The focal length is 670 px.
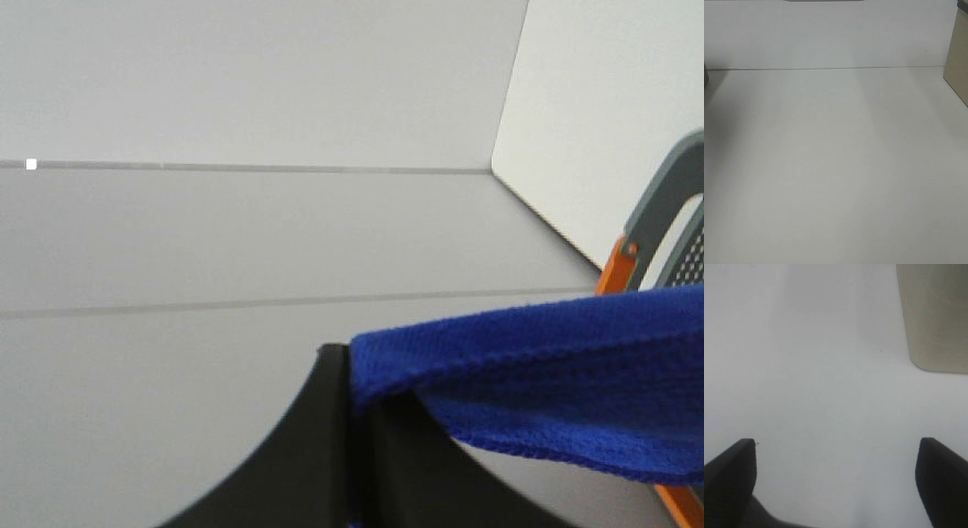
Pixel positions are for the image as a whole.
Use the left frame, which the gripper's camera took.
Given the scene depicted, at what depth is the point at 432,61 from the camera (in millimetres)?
918

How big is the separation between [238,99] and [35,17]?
0.252 meters

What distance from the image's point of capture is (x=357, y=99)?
929mm

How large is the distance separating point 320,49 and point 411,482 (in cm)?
85.7

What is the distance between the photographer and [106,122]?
34.55 inches

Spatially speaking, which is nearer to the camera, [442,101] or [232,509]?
[232,509]

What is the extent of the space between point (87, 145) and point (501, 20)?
575 millimetres

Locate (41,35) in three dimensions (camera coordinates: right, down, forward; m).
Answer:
(-0.366, -0.265, 0.800)

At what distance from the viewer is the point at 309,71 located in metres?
0.891

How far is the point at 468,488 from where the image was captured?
0.239 ft

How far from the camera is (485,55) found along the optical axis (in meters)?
0.930

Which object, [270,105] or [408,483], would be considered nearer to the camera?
[408,483]

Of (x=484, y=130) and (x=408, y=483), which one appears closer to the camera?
(x=408, y=483)

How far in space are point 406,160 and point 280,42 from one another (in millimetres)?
260

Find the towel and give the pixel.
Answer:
[550, 374]

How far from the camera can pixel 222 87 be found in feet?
2.888

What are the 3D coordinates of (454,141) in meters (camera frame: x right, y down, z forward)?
(0.155, -0.177, 1.004)

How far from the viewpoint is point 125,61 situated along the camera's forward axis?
32.93 inches
